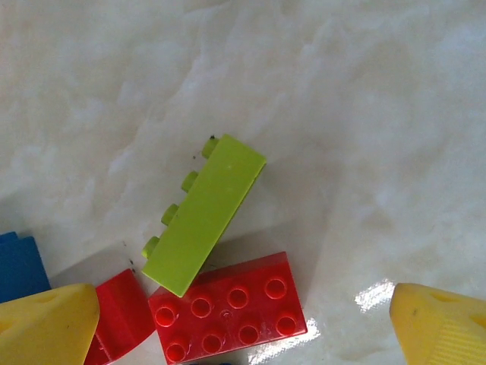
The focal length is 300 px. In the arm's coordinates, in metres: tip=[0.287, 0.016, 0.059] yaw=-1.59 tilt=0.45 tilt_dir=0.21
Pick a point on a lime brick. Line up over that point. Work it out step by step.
Lime brick: pixel (203, 214)
Spot straight below the gripper: (252, 269)
Error right in the picture ≈ -0.018 m
Error up in the picture ≈ 0.024 m
Picture right, in the arm's axes = (cos(yaw), sin(yaw)) = (cos(-1.59), sin(-1.59)) = (-0.019, -1.000)
Picture up, in the arm's axes = (-sin(yaw), cos(yaw)) = (1.000, -0.019)
Move = error right * picture right + error up * picture up = -0.018 * (-0.019, -1.000) + 0.024 * (1.000, -0.019) = (0.024, 0.018) m
New position = tip + move = (0.287, 0.016) + (0.024, 0.018) = (0.311, 0.034) m
Length of the move = sqrt(0.024^2 + 0.018^2) = 0.030 m
Already lined up (within 0.02 m)? 0.030 >= 0.02, so no
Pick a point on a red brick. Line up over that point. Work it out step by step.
Red brick: pixel (228, 308)
Spot straight below the gripper: (252, 269)
Error right in the picture ≈ -0.011 m
Error up in the picture ≈ -0.016 m
Picture right, in the arm's axes = (cos(yaw), sin(yaw)) = (cos(-1.59), sin(-1.59)) = (-0.019, -1.000)
Picture up, in the arm's axes = (-sin(yaw), cos(yaw)) = (1.000, -0.019)
Move = error right * picture right + error up * picture up = -0.011 * (-0.019, -1.000) + (-0.016) * (1.000, -0.019) = (-0.016, 0.011) m
New position = tip + move = (0.287, 0.016) + (-0.016, 0.011) = (0.271, 0.027) m
Length of the move = sqrt((-0.016)^2 + 0.011^2) = 0.019 m
Already lined up (within 0.02 m)? 0.019 < 0.02, so yes
